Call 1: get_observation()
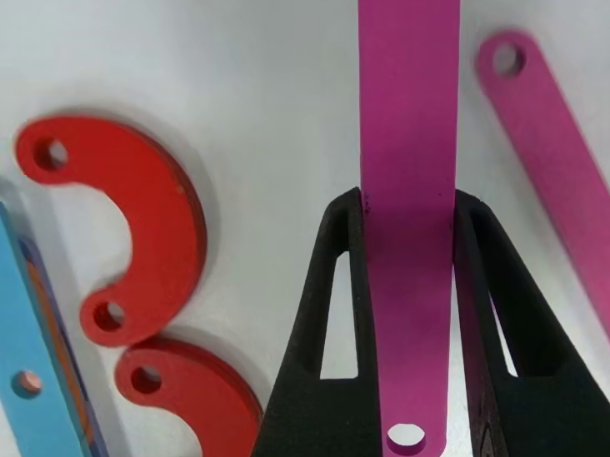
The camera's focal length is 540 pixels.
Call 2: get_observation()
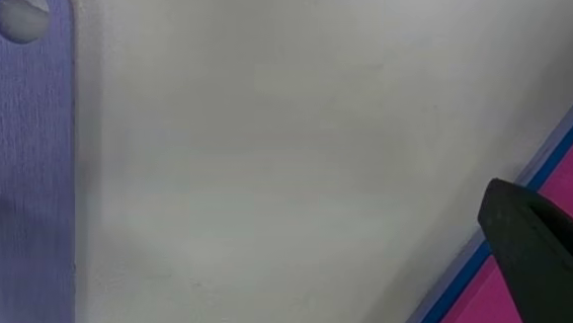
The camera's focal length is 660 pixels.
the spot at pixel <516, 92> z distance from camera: 15 centimeters
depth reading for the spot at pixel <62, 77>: 12 centimeters
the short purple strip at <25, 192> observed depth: 12 centimeters
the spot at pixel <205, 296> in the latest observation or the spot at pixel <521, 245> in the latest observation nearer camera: the spot at pixel <521, 245> in the latest observation
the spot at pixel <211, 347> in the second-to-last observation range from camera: 18 centimeters
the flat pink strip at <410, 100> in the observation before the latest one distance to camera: 11 centimeters
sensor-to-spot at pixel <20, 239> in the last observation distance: 12 centimeters
